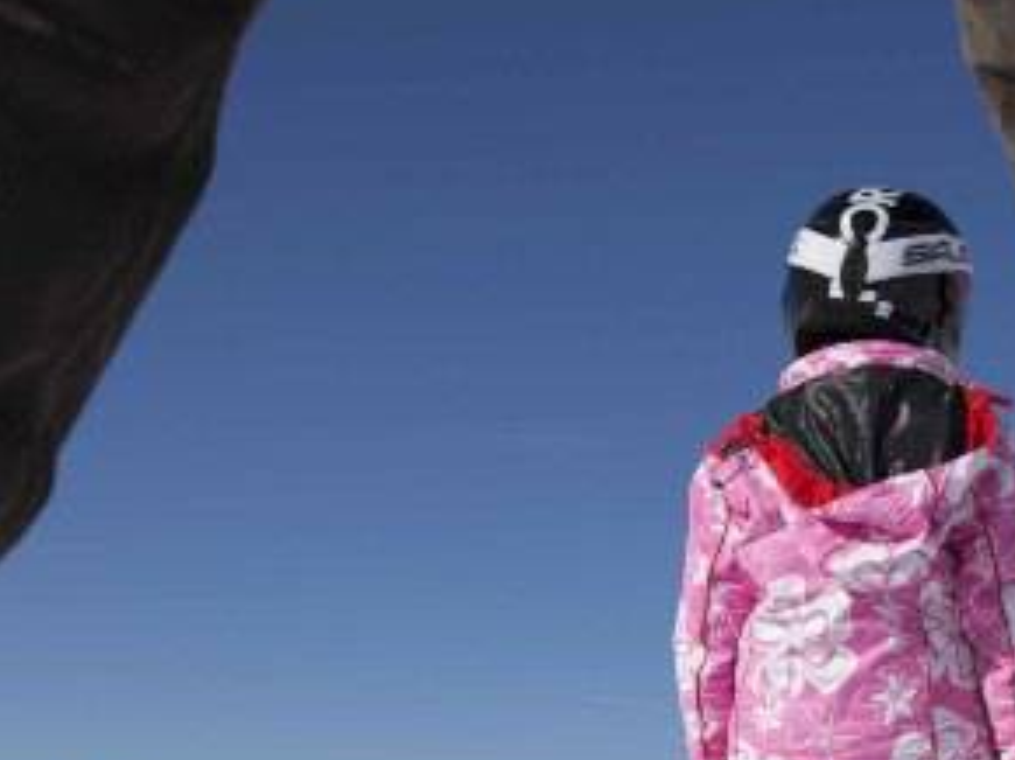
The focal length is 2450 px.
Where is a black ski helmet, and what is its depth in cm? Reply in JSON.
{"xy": [876, 274], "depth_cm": 291.7}
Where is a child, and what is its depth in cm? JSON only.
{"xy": [866, 695], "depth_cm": 280.4}
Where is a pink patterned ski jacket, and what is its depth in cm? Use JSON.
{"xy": [869, 607], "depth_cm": 284.7}
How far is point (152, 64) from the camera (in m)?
1.236
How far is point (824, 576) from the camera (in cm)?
285.7
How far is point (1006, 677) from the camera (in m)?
2.827
